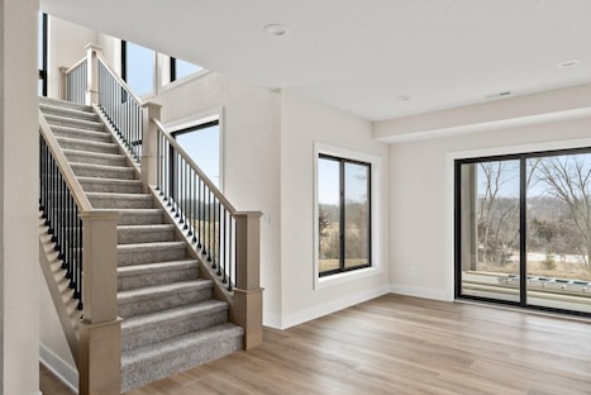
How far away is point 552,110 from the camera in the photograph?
4.22m

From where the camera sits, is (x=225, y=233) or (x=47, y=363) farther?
(x=225, y=233)

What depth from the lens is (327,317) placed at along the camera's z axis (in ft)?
15.6

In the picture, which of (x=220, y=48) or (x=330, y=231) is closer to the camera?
(x=220, y=48)

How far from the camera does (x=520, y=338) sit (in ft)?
12.3

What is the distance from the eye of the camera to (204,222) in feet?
14.2

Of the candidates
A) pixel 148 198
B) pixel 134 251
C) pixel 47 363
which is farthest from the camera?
pixel 148 198

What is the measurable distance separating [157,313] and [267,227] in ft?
5.01

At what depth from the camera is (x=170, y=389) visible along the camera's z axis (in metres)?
2.88

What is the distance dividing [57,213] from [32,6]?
5.38 ft

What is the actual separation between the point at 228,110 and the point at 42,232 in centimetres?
249

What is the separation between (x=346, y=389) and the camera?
279 cm

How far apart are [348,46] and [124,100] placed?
4024 mm

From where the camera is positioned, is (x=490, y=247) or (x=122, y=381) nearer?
(x=122, y=381)

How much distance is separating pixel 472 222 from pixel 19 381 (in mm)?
5210

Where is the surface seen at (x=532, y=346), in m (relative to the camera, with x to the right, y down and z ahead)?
(2.30, 1.44, 3.54)

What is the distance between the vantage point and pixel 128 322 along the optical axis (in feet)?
10.7

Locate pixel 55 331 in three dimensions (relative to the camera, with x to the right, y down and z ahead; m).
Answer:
(-1.93, 1.08, 3.20)

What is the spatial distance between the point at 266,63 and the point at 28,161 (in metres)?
2.09

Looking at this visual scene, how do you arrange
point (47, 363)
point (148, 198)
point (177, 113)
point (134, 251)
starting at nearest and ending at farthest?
point (47, 363)
point (134, 251)
point (148, 198)
point (177, 113)

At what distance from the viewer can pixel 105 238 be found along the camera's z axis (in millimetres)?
2763

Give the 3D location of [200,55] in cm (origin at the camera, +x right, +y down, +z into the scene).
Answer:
(-82, -124, 352)

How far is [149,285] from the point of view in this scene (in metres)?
3.78
